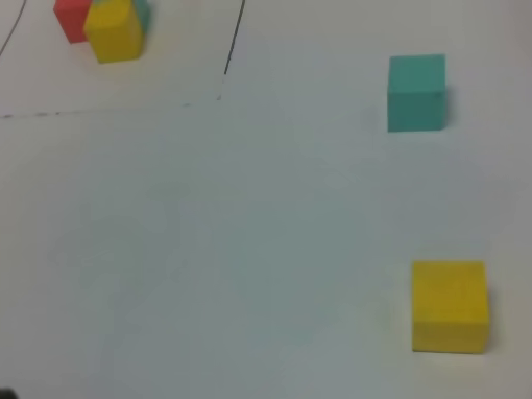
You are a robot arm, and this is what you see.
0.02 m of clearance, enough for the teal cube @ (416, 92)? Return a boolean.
false
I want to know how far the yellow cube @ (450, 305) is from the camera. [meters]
0.338 m
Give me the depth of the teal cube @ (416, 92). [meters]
0.436 m
